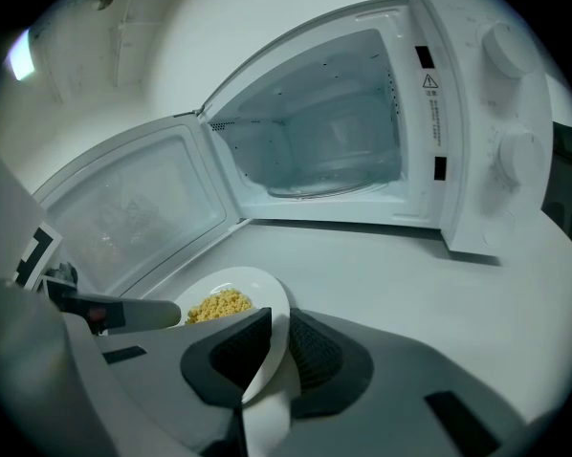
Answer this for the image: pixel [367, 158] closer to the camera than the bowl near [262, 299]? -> no
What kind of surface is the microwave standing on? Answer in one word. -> Table
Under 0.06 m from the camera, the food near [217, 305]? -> no
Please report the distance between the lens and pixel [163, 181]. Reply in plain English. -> Approximately 0.189 m.
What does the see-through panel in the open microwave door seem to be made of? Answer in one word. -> Glass
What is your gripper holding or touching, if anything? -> Your gripper is holding the edge of a white plate with yellow food on it.
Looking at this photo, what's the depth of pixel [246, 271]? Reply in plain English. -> I'd say 0.153 m.
